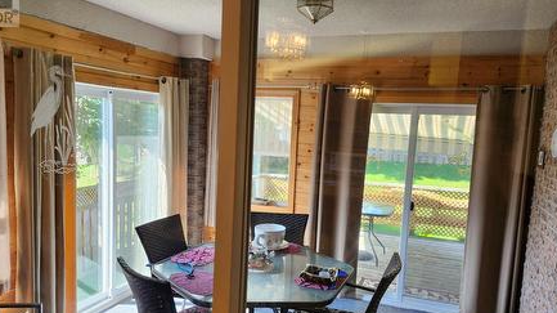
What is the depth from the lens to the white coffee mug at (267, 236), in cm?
270.7
